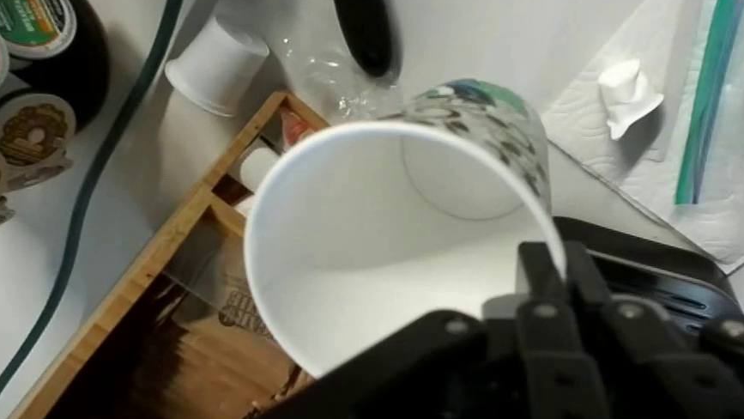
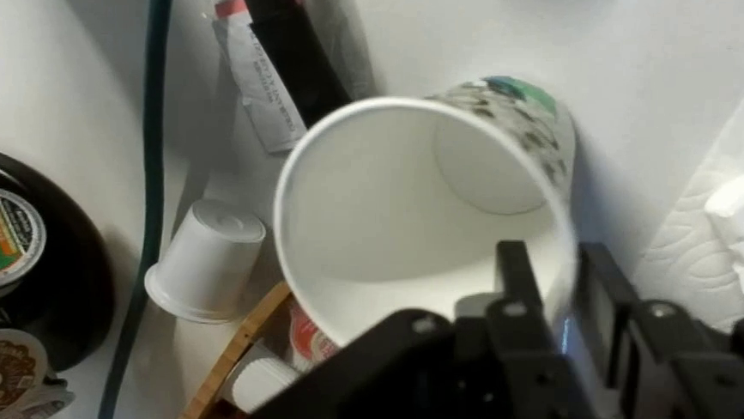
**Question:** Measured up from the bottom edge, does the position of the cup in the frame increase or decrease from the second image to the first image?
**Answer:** Increase.

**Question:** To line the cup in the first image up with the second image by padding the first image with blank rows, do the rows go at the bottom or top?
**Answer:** Top.

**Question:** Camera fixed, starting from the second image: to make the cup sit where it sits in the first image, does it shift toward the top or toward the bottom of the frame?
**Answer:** Toward the top.

